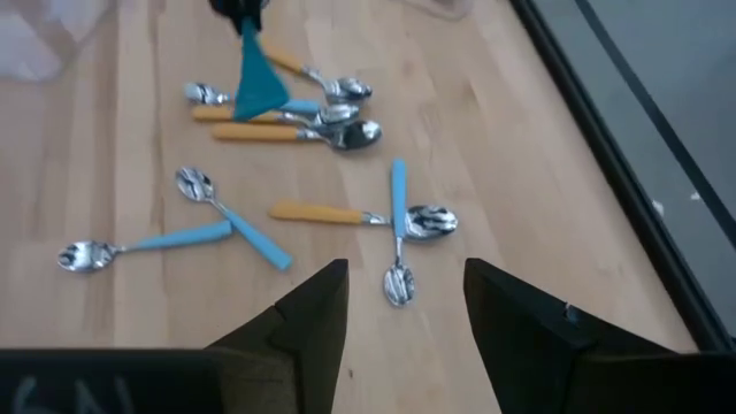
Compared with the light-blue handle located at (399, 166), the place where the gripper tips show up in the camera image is lower.
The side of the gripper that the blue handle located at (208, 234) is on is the left.
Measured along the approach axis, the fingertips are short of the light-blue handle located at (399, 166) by 29.8 centimeters.
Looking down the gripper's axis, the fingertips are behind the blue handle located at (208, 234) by 23.3 centimeters.
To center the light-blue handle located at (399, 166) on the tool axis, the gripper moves 2.1 centimeters right and 4.3 centimeters down.
